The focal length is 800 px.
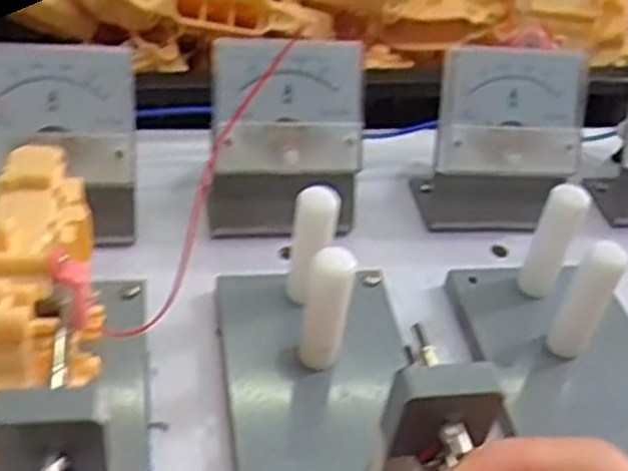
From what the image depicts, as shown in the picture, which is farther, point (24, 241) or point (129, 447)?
point (129, 447)

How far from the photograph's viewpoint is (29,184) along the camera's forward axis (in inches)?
9.68

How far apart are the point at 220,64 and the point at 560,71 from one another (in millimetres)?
148

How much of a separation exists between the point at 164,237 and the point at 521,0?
0.273 metres

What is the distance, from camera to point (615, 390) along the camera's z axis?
322 millimetres

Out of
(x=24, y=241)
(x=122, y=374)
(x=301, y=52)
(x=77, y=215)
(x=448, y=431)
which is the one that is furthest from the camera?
(x=301, y=52)

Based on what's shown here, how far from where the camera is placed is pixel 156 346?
0.307m

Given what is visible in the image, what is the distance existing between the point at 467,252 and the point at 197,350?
5.31 inches

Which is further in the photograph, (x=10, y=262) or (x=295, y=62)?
(x=295, y=62)

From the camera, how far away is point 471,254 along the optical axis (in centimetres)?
36.8

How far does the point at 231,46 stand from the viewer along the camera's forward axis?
0.336m

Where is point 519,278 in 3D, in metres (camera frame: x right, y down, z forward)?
(0.086, 0.018, 0.341)

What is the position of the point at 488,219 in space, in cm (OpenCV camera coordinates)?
(8.1, -0.7, 37.4)

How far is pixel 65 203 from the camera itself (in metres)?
0.252

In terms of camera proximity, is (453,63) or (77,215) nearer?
(77,215)

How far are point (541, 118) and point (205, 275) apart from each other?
165mm

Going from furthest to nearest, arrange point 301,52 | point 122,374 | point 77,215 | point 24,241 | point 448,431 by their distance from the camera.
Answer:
point 301,52
point 122,374
point 77,215
point 24,241
point 448,431

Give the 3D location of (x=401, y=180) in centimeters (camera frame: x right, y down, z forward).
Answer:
(4.3, -2.7, 39.8)

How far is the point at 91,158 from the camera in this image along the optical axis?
321mm

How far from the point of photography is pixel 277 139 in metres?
0.344

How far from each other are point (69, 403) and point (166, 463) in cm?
9.4

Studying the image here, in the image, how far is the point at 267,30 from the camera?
1.469 feet

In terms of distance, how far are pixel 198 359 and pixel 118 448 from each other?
0.154 ft
